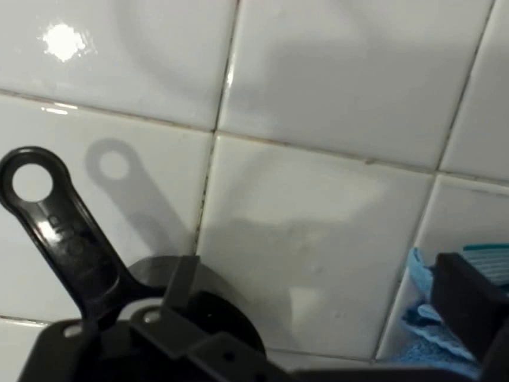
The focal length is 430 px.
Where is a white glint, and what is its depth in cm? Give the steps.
Pixel: (65, 43)
Endpoints: (53, 54), (73, 29)
Apparent size = sqrt((73 - 53)^2 + (54 - 29)^2) = 32 px
Actual size ≈ 1.3 cm
Distance from the camera = focal length * actual size / apparent size = 430 * 1.3 / 32 = 17.5 cm
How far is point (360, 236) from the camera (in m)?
0.221
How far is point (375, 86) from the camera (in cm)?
19.7
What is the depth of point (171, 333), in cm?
10.7
